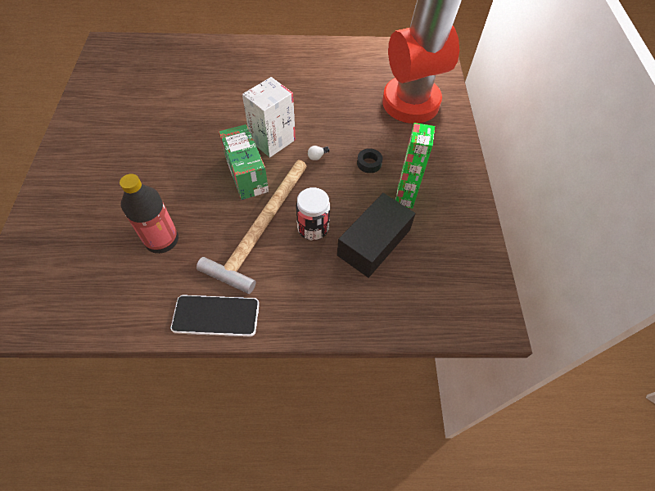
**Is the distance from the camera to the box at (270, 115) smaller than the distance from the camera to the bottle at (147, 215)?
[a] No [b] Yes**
[a] No

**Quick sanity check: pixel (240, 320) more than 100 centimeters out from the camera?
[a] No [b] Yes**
[a] No

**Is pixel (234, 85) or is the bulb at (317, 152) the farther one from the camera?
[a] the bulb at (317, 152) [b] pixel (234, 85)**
[b] pixel (234, 85)

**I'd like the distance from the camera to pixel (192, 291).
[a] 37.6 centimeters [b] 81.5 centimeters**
[b] 81.5 centimeters

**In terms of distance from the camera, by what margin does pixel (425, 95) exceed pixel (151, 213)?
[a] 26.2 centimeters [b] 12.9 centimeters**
[a] 26.2 centimeters

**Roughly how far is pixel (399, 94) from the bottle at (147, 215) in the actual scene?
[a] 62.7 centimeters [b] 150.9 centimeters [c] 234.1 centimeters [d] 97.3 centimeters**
[a] 62.7 centimeters

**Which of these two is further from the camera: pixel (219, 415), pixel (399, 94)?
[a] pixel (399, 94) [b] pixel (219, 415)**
[b] pixel (219, 415)

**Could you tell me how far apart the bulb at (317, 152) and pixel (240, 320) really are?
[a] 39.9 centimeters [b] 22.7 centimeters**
[a] 39.9 centimeters

